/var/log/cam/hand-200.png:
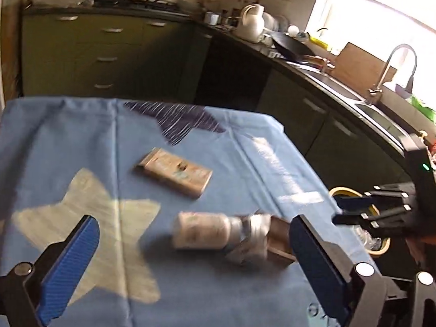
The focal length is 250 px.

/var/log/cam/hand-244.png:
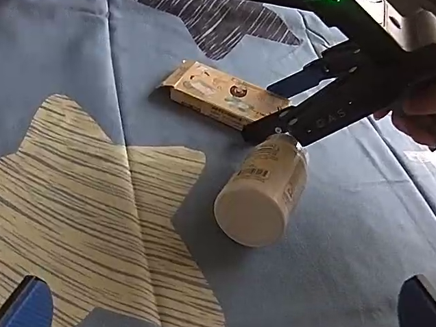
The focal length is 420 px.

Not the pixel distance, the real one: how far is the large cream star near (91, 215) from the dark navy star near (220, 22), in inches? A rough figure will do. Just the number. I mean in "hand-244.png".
13
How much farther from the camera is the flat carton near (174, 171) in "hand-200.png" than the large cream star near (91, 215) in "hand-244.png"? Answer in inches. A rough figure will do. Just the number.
6
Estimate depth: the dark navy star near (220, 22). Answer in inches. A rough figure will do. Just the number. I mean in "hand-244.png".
20
